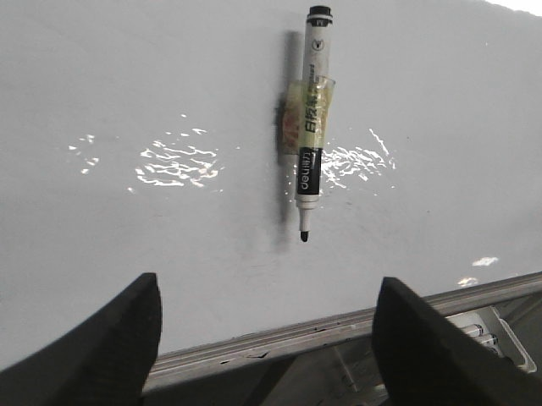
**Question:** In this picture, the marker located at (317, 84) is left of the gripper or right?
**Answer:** right

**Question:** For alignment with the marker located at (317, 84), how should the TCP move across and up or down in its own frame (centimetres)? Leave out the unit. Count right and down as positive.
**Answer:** (2.7, -4.4)

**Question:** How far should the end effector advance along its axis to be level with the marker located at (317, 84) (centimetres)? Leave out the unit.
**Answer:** 13.6

